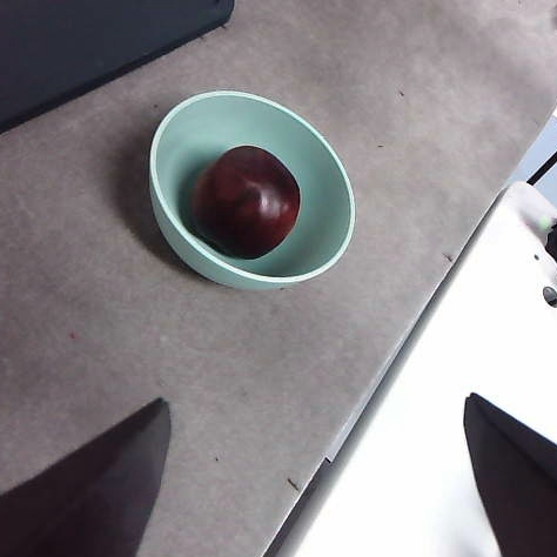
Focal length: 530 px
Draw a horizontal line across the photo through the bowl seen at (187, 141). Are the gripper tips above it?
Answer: no
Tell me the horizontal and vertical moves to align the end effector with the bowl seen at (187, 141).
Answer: 0.078 meters to the left, 0.039 meters up
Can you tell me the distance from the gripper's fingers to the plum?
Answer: 0.184 meters
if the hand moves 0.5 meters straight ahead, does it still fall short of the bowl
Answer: no
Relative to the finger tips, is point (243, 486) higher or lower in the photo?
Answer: lower
